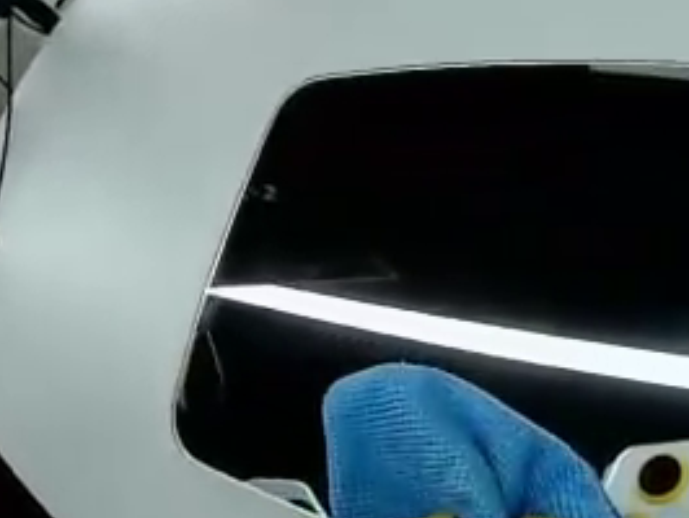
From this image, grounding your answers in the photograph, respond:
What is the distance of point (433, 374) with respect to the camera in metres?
0.119

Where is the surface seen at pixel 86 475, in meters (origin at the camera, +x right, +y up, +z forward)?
(-0.125, -0.097, 0.221)

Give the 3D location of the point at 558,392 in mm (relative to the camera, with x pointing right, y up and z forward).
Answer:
(53, -34, 128)

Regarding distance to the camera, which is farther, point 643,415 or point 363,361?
point 363,361

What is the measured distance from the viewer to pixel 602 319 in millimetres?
128

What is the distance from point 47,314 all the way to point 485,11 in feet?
0.921

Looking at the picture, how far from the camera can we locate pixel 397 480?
0.108 meters

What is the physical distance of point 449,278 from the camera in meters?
0.157

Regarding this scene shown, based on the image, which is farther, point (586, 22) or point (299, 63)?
point (299, 63)

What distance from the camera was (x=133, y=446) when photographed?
0.208m

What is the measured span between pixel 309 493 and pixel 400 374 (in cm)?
6.2

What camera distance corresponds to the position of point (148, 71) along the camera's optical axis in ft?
1.083

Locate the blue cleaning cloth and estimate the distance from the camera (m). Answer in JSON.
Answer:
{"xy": [441, 457], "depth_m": 0.103}

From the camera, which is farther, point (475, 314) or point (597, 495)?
point (475, 314)

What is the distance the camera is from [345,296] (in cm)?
17.4

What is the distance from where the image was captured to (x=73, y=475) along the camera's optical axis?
8.92 inches

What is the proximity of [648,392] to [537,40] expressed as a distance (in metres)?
0.130

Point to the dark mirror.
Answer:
(581, 231)

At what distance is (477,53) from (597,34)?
1.77 inches
